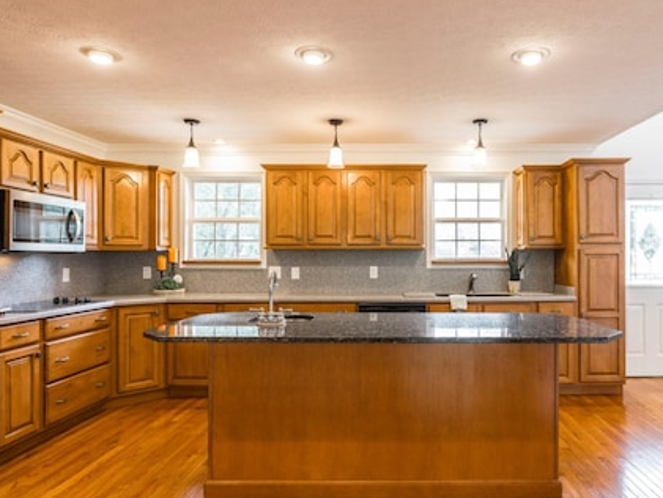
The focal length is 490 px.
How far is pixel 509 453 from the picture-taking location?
2515mm

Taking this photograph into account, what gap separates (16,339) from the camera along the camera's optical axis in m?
3.39

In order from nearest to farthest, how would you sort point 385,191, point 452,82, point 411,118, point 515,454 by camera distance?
1. point 515,454
2. point 452,82
3. point 411,118
4. point 385,191

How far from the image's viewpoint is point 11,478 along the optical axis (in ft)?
10.2

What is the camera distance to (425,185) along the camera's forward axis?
5169 millimetres

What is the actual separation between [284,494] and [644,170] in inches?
192

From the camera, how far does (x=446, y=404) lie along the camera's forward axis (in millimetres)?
2563

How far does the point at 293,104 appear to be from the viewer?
3.86m

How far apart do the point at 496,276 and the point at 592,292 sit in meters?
1.00

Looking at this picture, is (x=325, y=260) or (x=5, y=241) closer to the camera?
(x=5, y=241)

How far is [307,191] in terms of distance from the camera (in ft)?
16.2

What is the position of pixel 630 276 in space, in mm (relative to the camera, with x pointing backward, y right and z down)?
(-5018, 3281, 301)

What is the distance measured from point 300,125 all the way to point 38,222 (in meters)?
2.19

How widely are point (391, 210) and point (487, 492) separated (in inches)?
115

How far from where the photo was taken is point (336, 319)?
9.74 ft

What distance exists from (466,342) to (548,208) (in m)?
3.03

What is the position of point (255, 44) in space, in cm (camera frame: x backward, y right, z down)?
(-280, -41, -113)

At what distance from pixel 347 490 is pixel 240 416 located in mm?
695

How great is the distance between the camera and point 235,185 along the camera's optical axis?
555 centimetres

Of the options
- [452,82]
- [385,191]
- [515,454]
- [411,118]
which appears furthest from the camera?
[385,191]

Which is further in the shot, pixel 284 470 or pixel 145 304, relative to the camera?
pixel 145 304

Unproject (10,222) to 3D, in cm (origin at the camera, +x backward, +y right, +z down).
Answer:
(-368, -223, -18)
